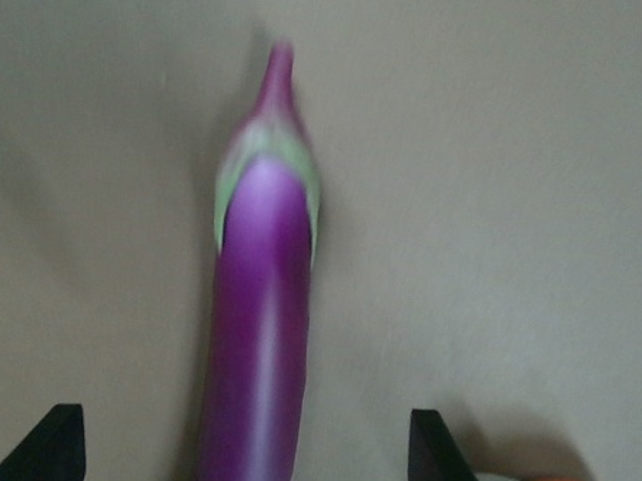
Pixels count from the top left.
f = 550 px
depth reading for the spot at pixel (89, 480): 23.0 centimetres.
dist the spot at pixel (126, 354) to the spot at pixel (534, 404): 17.1 centimetres.
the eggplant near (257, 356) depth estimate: 18.8 centimetres.
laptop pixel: Not in the image.
